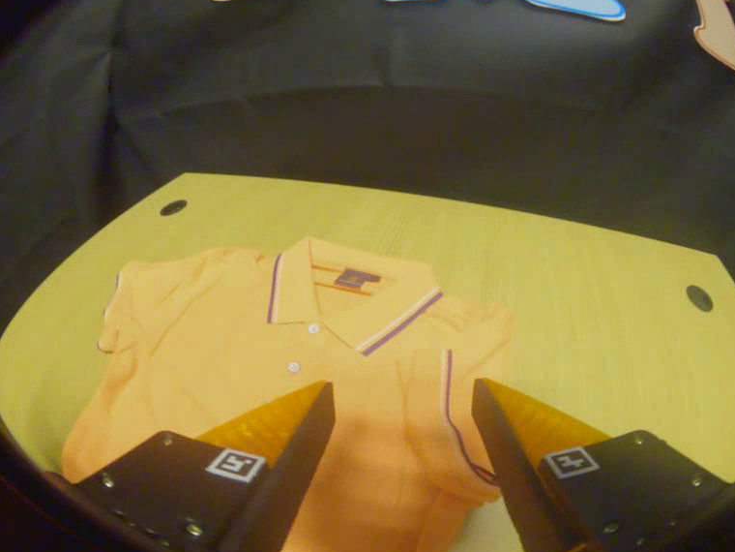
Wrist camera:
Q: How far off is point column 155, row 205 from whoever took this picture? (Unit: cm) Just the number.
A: 47.7
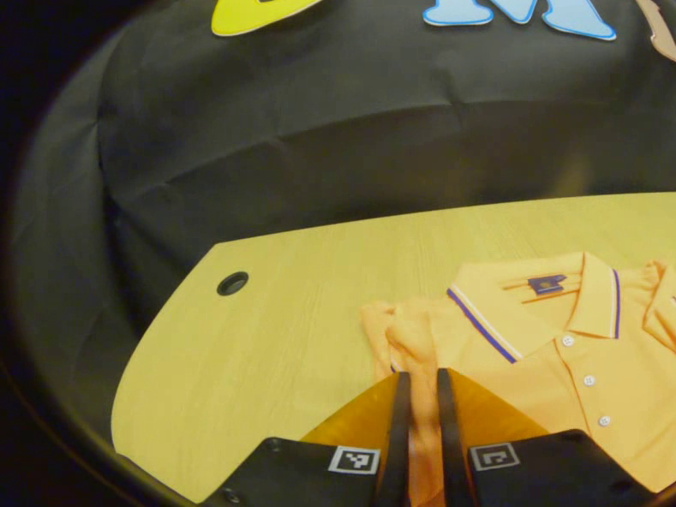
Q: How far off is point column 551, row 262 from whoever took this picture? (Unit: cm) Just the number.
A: 22.2
